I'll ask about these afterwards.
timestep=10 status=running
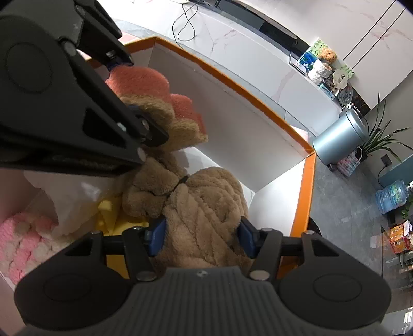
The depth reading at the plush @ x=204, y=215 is 0.12 m.
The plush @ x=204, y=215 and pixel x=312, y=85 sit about 1.30 m from each other.
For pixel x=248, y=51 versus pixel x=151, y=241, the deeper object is pixel x=248, y=51.
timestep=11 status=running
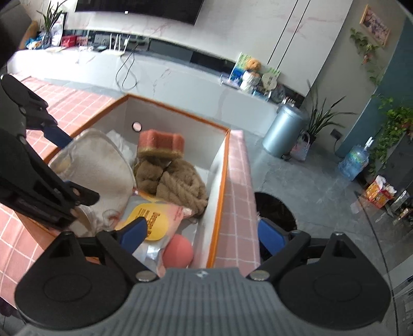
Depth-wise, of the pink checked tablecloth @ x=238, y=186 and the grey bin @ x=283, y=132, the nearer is the pink checked tablecloth.
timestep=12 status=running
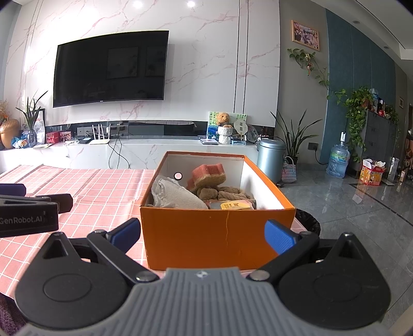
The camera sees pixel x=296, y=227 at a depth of 0.39 m.
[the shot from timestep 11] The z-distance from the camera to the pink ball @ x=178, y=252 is 0.23 m.
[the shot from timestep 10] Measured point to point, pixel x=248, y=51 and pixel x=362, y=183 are 1.52 m apart.
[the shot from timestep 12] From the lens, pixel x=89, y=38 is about 1.26 m away.
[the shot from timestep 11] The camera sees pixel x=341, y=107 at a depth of 1.53 m.
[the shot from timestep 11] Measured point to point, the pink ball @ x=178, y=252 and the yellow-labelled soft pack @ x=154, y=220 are 0.05 m apart.
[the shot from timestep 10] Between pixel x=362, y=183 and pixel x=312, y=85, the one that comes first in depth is pixel x=312, y=85.
